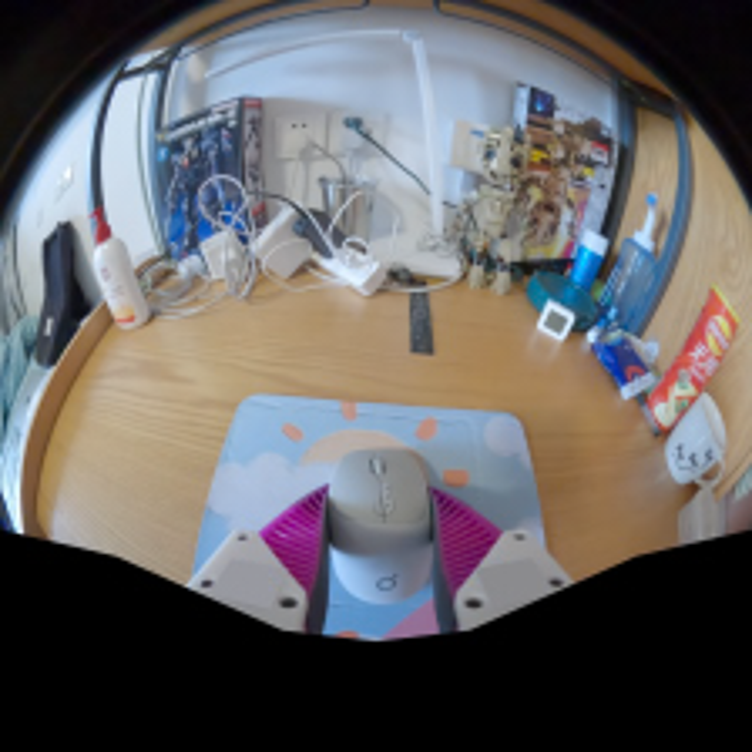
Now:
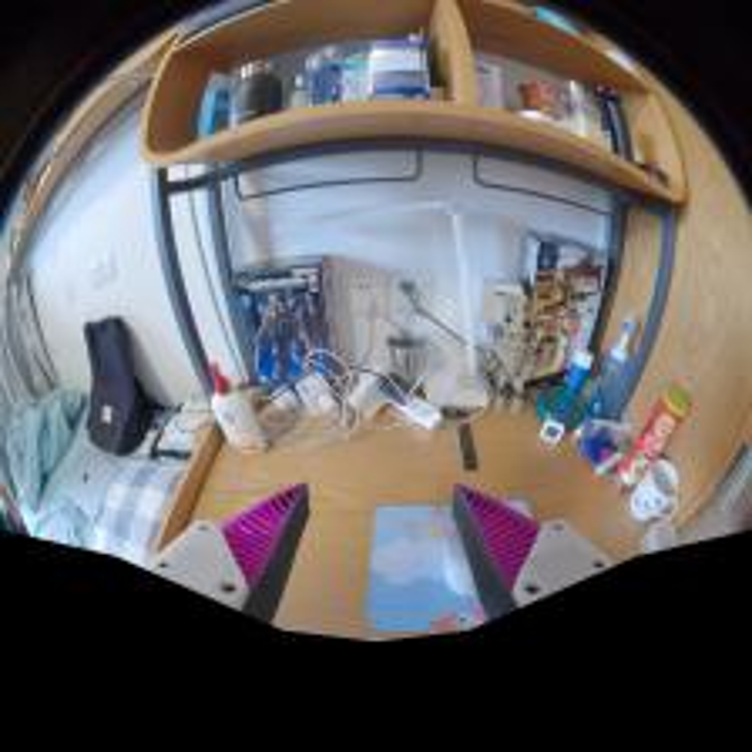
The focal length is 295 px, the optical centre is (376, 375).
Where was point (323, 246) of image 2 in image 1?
[258, 90]
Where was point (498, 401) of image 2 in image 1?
[474, 271]
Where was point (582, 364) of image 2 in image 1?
[594, 248]
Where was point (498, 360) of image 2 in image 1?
[475, 218]
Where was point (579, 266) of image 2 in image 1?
[583, 127]
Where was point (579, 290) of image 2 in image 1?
[585, 154]
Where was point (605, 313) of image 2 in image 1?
[621, 200]
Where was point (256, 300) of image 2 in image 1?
[172, 150]
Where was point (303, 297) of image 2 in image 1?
[219, 134]
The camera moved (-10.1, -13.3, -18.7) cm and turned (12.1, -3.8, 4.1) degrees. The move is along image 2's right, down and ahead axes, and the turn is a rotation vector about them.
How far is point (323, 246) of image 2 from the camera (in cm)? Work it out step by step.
Match in image 1: (258, 90)
Lens distortion: too large to triangulate
Depth by eye ≈ 55.9 cm
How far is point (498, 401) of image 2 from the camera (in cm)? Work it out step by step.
Match in image 1: (474, 271)
Lens distortion: too large to triangulate
Depth by eye ≈ 59.5 cm
